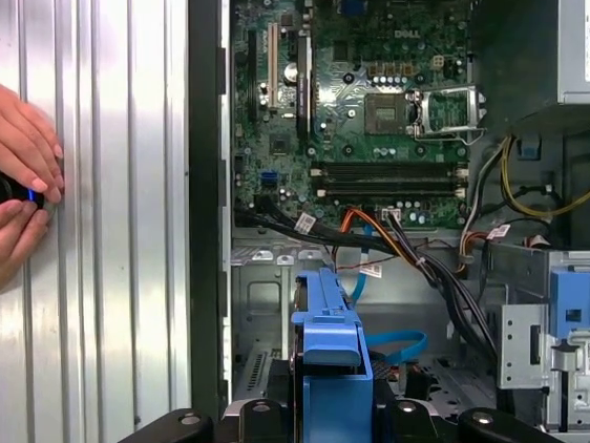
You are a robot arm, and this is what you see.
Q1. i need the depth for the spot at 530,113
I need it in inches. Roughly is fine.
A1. approximately 13 inches

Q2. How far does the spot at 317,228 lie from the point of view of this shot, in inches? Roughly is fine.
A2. approximately 14 inches

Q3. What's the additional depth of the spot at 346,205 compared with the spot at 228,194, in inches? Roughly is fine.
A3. approximately 5 inches

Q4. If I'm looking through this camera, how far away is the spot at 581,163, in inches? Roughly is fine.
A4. approximately 16 inches

